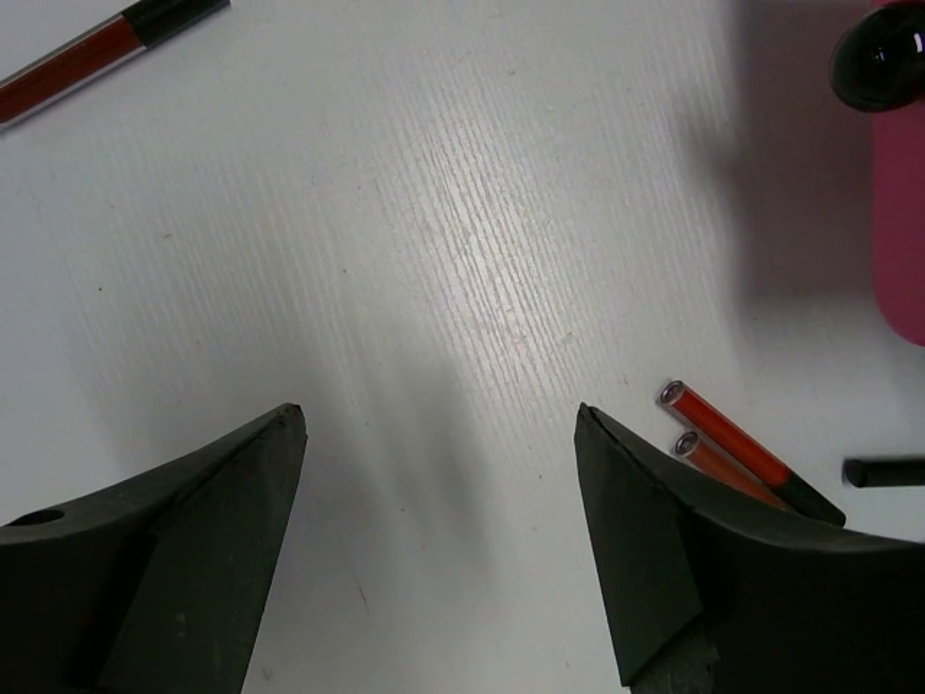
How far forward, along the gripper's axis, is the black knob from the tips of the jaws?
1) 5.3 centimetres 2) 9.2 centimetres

2

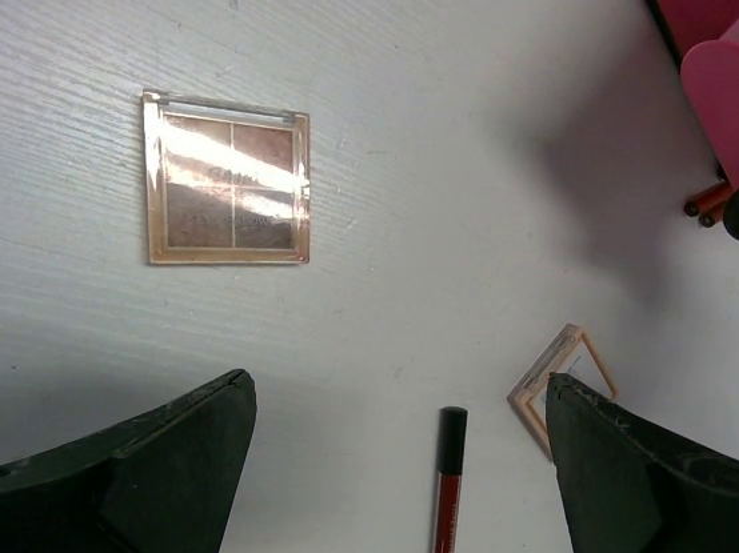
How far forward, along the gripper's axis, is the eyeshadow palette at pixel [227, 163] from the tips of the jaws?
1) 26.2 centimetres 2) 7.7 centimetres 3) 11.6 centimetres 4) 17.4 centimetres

3

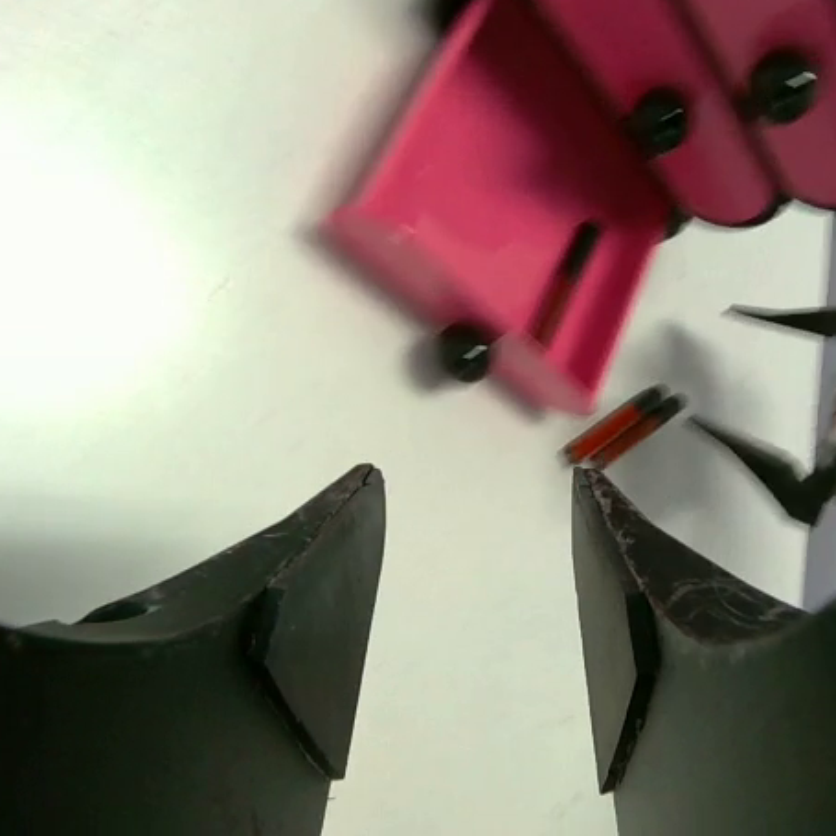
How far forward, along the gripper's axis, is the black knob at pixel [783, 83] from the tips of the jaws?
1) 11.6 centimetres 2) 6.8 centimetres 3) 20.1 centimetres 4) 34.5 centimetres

3

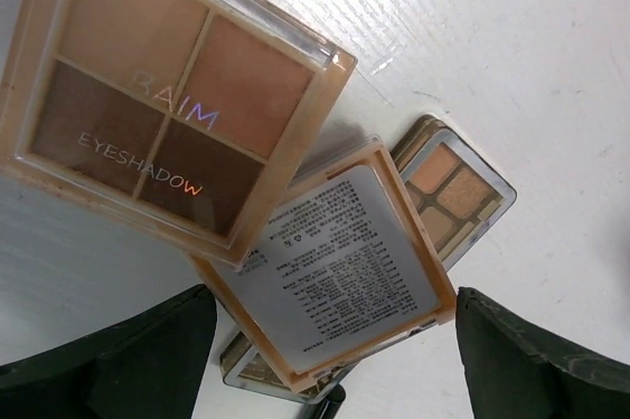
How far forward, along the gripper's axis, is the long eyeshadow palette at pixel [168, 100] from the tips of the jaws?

1.0 centimetres

